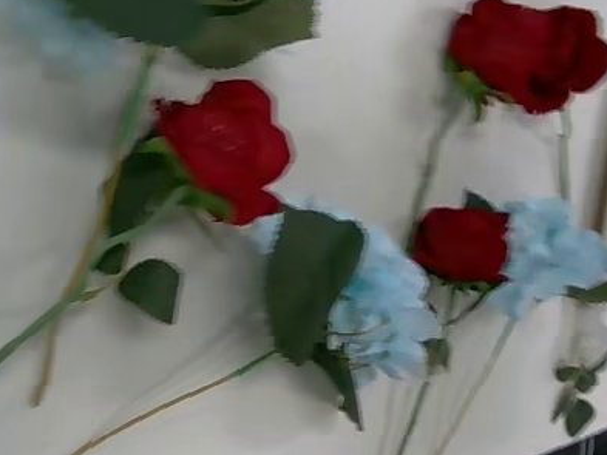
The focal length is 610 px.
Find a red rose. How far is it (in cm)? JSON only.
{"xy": [232, 141], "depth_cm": 31.6}
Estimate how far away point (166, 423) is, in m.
0.408
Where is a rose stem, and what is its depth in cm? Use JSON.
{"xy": [241, 370], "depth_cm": 43.2}
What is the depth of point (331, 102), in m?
0.441
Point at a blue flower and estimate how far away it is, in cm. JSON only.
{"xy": [542, 247], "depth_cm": 53.3}
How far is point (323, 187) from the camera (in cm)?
45.4
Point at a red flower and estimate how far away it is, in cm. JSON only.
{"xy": [448, 244], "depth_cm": 49.5}
